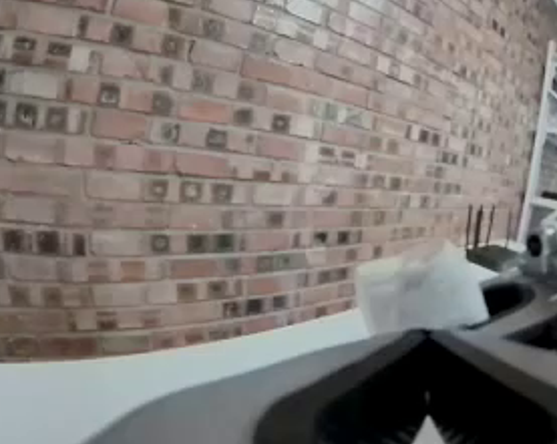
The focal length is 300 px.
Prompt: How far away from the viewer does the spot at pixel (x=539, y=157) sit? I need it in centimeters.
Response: 127.9 centimeters

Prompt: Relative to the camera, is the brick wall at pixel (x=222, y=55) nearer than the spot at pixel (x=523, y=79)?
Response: Yep

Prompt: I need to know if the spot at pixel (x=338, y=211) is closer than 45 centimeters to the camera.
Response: Nope

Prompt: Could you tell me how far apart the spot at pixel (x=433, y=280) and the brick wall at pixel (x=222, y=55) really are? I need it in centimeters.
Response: 70.1 centimeters

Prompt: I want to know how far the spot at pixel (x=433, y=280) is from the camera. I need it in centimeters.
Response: 15.3 centimeters

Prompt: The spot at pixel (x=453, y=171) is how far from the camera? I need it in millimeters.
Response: 1066 millimeters

